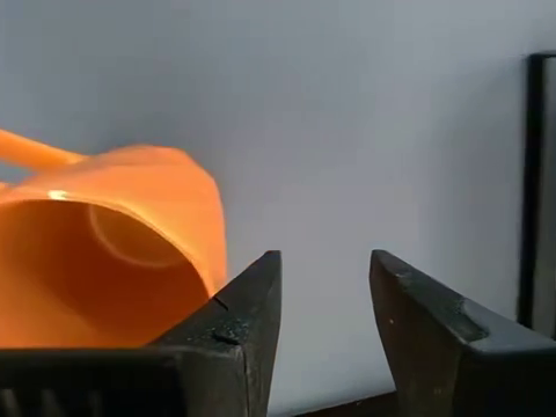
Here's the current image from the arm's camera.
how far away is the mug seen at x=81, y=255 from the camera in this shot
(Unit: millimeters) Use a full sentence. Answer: Relative to the camera, the mug seen at x=81, y=255 sits at a depth of 180 millimeters.
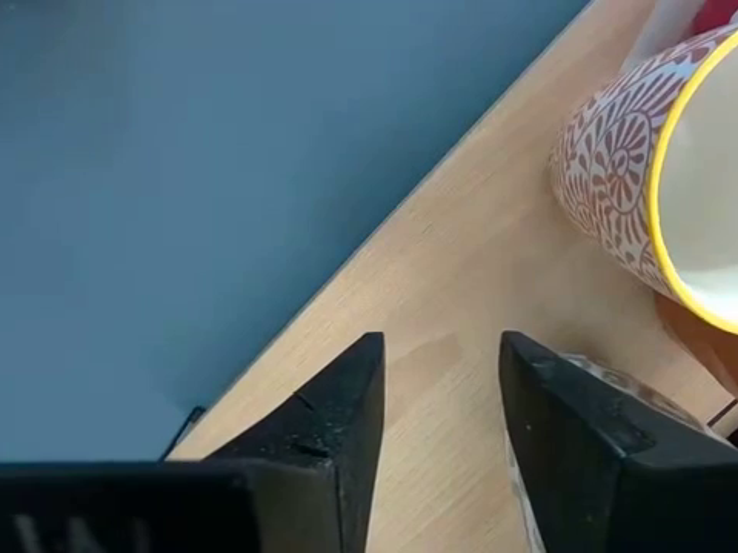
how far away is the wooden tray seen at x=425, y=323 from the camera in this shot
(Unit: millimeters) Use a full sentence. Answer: Relative to the camera, the wooden tray seen at x=425, y=323 sits at a depth of 243 millimeters.
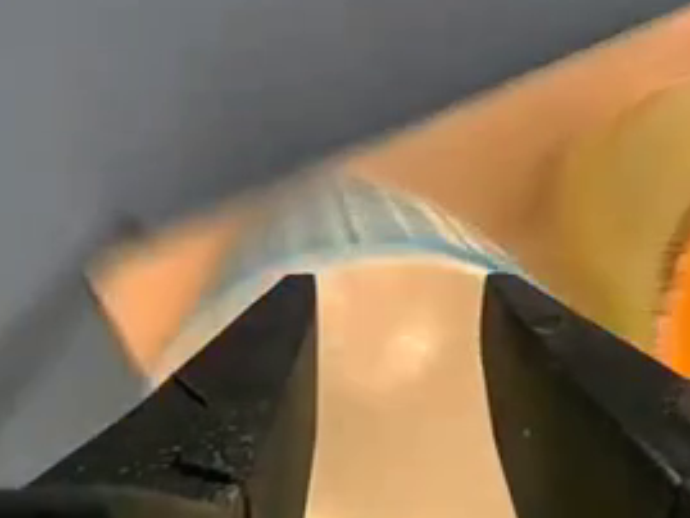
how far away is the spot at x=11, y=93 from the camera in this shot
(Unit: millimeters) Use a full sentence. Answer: Relative to the camera, the spot at x=11, y=93 sits at a depth of 271 millimeters.
